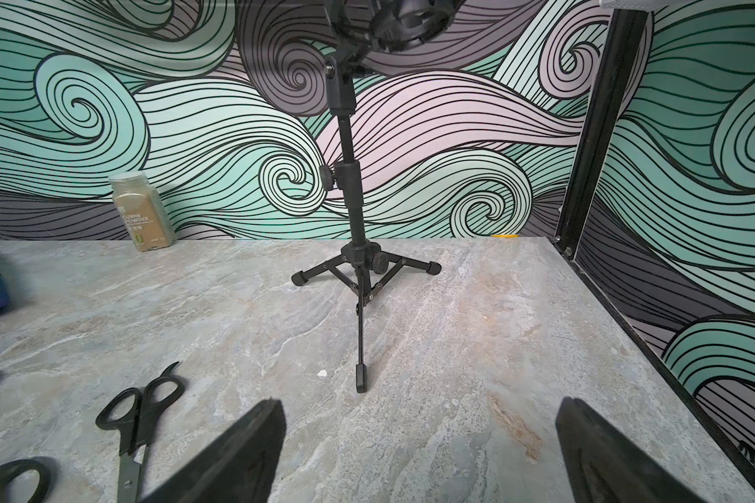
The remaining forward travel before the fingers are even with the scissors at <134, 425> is 3.1in.
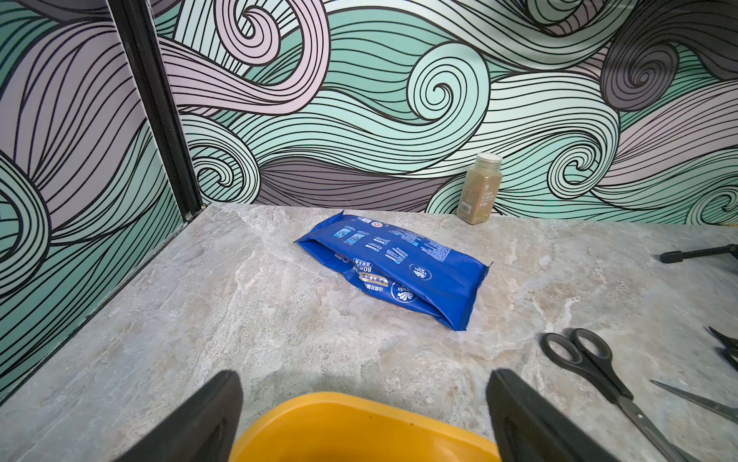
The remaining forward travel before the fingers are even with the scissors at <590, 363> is 4.0in.
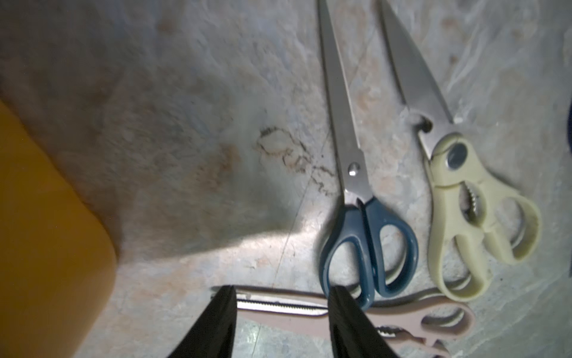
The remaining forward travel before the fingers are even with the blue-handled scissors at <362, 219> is 1.4in.
